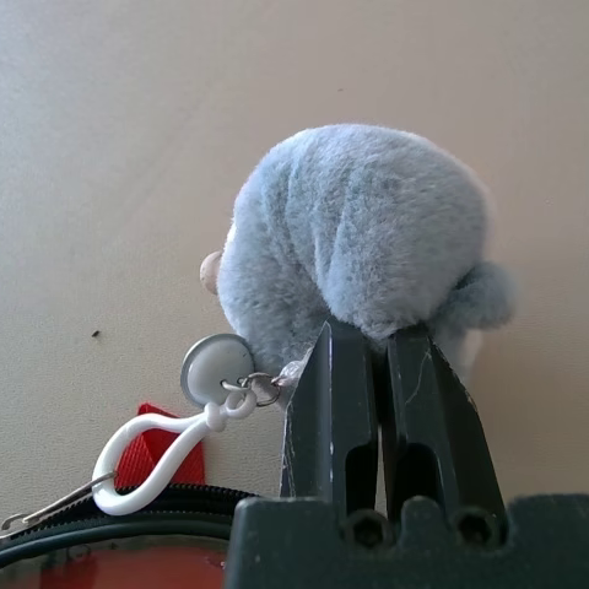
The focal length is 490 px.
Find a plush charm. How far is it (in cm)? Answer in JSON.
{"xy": [360, 226], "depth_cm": 10.5}
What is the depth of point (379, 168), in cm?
10.5
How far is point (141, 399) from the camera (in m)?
0.16
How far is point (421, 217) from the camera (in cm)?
10.3
